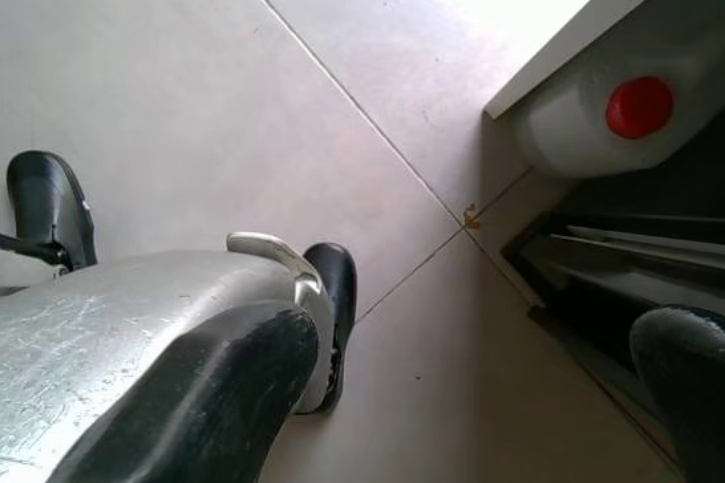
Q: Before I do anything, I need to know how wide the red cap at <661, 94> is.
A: 2 in
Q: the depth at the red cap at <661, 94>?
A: 15 in
